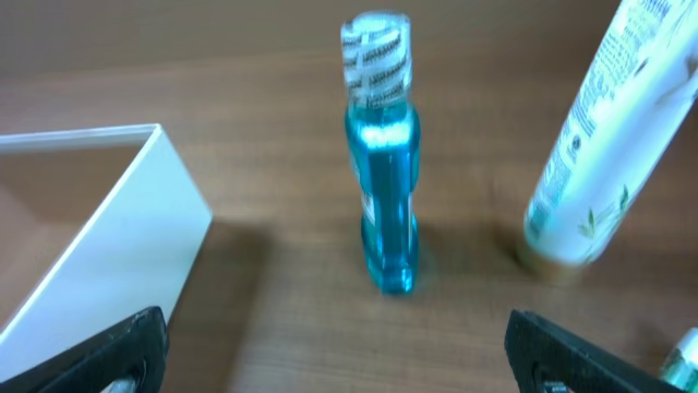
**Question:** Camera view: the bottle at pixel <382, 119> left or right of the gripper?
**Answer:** right

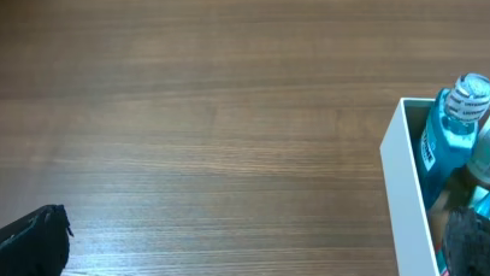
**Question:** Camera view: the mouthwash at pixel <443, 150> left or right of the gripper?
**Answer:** right

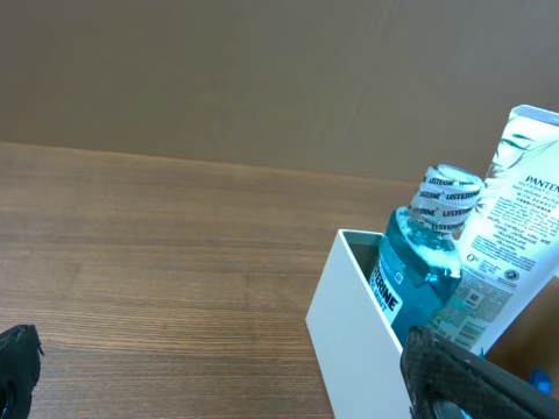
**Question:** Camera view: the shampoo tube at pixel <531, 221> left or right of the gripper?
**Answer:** right

